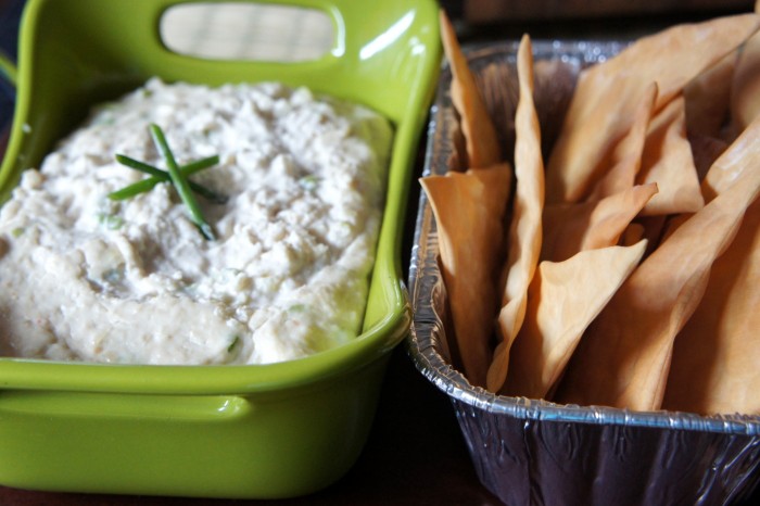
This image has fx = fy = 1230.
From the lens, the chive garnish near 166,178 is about 37 cm away.
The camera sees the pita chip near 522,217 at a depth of 37 cm.
